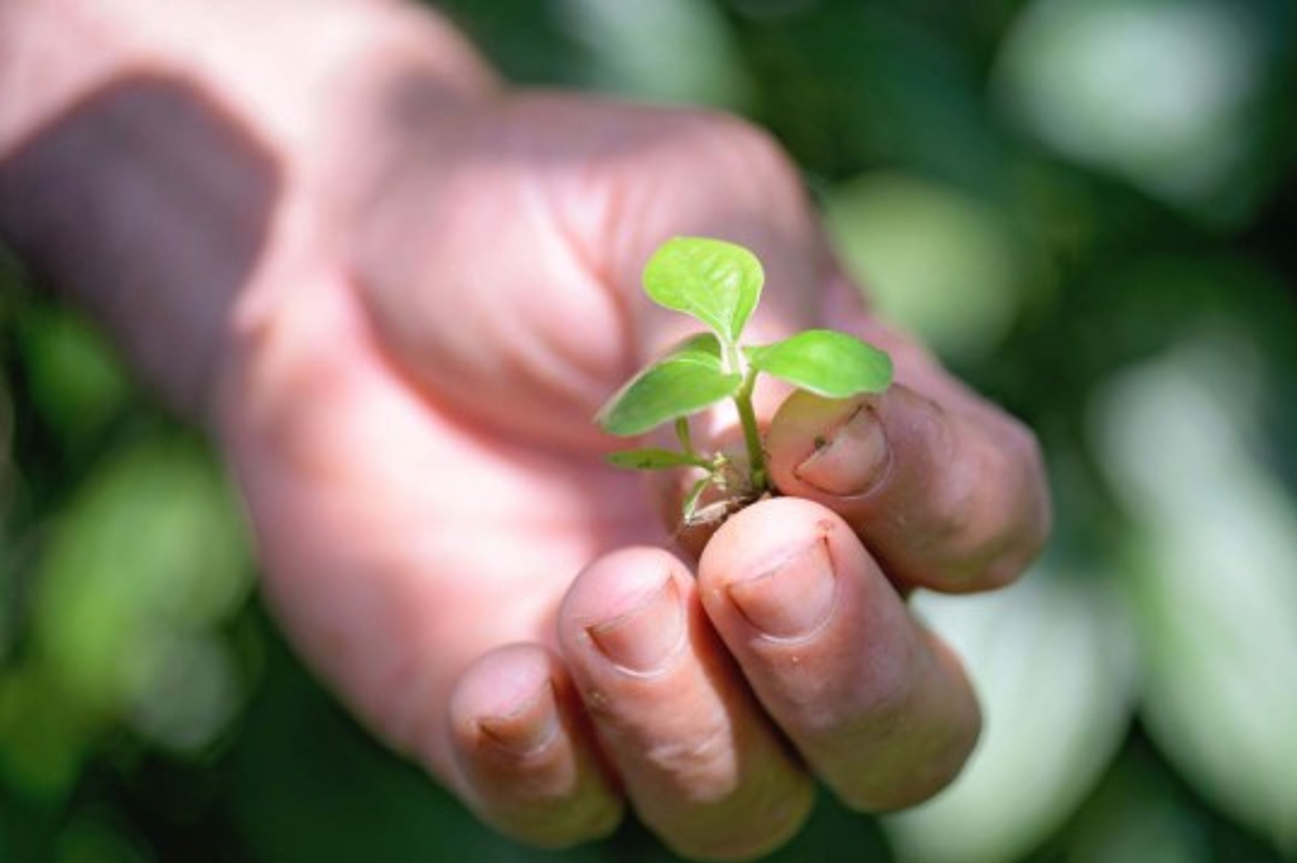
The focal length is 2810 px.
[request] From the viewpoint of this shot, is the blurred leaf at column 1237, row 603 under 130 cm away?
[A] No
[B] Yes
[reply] [B] Yes
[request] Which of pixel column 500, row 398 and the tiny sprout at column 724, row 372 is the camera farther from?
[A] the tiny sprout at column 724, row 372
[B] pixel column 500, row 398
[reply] [B] pixel column 500, row 398
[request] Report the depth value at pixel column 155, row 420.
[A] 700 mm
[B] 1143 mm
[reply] [A] 700 mm
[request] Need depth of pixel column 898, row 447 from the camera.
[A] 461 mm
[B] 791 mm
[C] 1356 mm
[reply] [A] 461 mm
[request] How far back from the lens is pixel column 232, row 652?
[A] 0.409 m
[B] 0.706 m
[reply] [B] 0.706 m
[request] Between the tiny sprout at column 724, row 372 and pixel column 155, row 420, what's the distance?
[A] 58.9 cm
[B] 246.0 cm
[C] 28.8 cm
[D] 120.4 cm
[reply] [C] 28.8 cm
